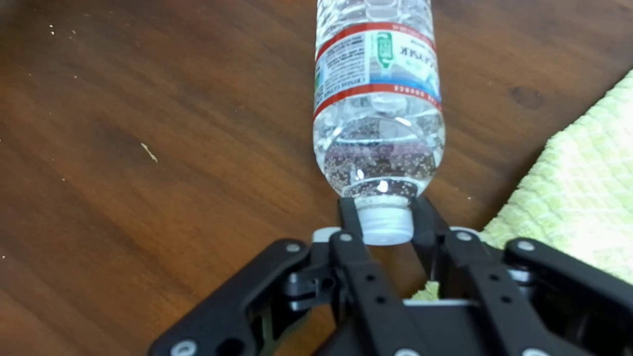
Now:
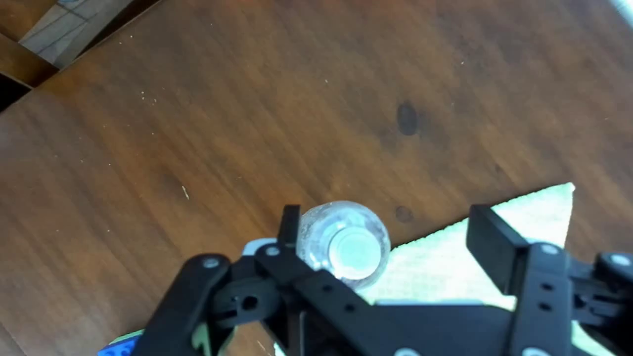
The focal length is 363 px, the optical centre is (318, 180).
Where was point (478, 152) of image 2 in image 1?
out of view
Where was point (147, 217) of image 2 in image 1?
[81, 212]
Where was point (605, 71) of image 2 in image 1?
out of view
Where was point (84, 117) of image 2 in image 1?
out of view
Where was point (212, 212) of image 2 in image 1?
[207, 173]
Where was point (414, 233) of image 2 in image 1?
[559, 121]
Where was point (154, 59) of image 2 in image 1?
out of view
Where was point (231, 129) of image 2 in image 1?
[207, 43]
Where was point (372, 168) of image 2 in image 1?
[447, 48]
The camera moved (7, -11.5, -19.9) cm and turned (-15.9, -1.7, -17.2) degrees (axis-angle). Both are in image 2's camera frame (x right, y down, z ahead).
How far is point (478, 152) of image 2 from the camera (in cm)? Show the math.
In image 1: out of view, so can't triangulate
Depth: about 44.0 cm
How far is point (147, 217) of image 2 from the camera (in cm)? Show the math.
In image 1: (81, 212)
Lens distortion: small
Without the rotation = (81, 212) rotated by (15.9, 1.7, 17.2) degrees = (103, 40)
Disparity in y = 40 - 217 = -177 px
Pixels from centre = 40 - 180 = -140 px
Depth = (focal length * move down - pixels from centre * move ahead) / disparity = (363 * (-11.5) - (-140) * (-19.9)) / (-177) = (-4174.5 - 2786) / (-177) = -6960.5 / (-177) = 39.3 cm
